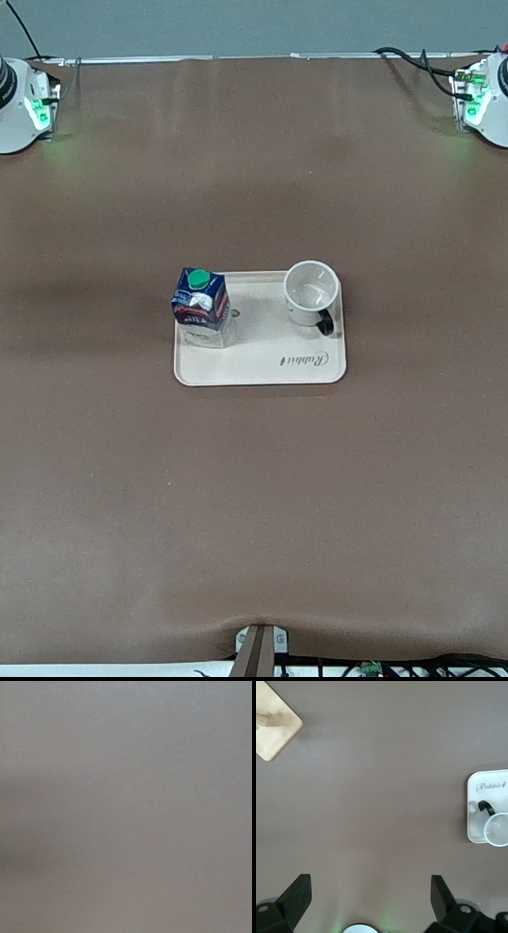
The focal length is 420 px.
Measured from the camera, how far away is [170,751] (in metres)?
0.598

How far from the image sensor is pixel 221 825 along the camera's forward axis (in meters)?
0.631

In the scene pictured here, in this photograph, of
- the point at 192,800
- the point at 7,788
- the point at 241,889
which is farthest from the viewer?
the point at 241,889

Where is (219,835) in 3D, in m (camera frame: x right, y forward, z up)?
(0.134, 0.634, -0.043)

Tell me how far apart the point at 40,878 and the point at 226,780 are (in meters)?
0.303

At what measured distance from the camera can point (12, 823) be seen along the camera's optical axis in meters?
0.587

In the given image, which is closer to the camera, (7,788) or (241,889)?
(7,788)

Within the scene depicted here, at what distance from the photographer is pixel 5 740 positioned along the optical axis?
563 millimetres

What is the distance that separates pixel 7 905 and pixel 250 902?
1.225 ft

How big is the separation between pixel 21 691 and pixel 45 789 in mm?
135

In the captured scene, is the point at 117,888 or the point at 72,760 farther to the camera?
the point at 117,888

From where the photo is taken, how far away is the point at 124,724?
58.2 cm

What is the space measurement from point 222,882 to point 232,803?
0.123m

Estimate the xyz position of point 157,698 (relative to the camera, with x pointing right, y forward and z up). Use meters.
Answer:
(0.040, 0.581, 0.143)

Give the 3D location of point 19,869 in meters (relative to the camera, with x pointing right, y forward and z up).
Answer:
(-0.158, 0.602, -0.092)

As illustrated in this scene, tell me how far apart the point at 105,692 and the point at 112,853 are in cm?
22.6

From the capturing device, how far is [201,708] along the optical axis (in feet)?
1.944

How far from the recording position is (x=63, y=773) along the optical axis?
583mm

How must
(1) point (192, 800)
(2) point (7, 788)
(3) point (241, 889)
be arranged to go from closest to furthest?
(2) point (7, 788) → (1) point (192, 800) → (3) point (241, 889)

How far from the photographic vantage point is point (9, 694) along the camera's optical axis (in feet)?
1.810

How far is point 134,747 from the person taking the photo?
0.590 m

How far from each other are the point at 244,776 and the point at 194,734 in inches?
3.71
